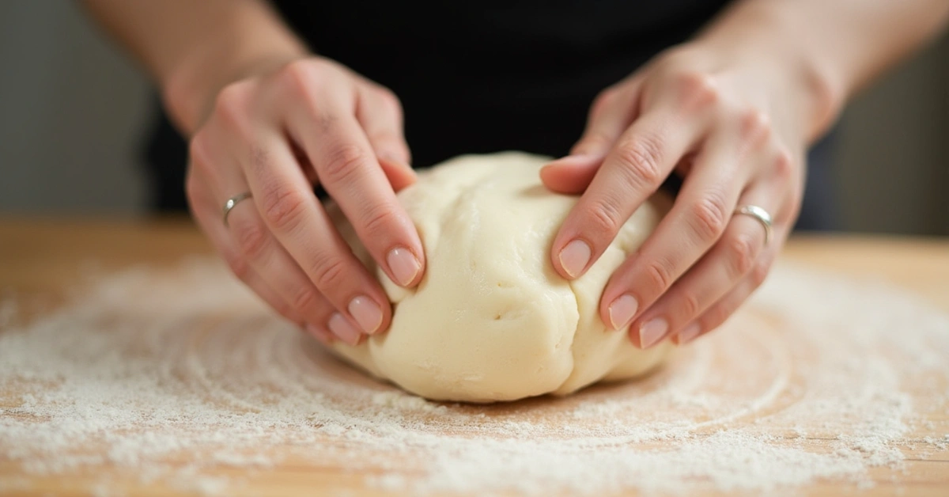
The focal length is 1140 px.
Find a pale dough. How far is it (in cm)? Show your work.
Location: (498, 292)
Edge pixels: (345, 237), (669, 346)
Apparent size = √((669 - 345)² + (346 - 237)²) = 342 px
Real size ≈ 11.8 cm
Depth = focal length · real size / apparent size = 1140 · 11.8 / 342 = 39.3 cm
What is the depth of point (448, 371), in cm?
38.9
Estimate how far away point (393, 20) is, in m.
0.548
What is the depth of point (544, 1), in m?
0.540
